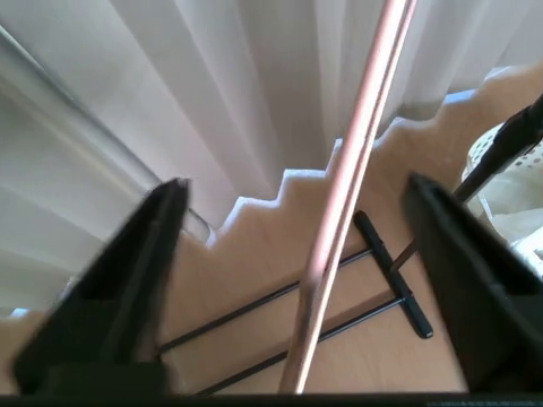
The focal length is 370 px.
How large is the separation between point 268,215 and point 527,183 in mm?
754

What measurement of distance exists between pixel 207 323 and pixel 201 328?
2.0cm

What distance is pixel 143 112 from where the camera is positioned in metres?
0.636

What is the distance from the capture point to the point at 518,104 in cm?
116.9

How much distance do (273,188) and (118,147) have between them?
1.808 ft

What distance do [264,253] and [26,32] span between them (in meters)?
0.846

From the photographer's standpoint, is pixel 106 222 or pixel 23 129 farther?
pixel 106 222

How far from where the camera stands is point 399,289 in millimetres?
1045

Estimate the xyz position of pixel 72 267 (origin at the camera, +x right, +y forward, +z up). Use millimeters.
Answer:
(-534, 981, -172)

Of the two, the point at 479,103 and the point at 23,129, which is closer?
the point at 23,129

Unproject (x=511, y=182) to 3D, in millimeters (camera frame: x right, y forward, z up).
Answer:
(689, 1059, 60)

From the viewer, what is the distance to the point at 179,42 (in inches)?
21.31

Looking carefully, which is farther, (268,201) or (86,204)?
(268,201)

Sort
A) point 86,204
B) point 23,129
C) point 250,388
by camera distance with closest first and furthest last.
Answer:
point 23,129, point 86,204, point 250,388

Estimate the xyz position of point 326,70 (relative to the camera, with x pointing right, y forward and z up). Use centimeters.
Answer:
(10.6, 72.0, 25.9)

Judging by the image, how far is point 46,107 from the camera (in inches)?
21.59

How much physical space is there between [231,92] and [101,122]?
0.230 meters

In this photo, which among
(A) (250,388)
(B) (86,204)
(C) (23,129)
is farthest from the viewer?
(A) (250,388)

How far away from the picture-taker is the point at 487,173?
0.397m

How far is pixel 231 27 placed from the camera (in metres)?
0.548

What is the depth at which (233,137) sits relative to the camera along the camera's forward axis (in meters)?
0.815

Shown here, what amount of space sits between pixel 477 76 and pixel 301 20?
75.7cm

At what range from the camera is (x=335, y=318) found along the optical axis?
1.055m
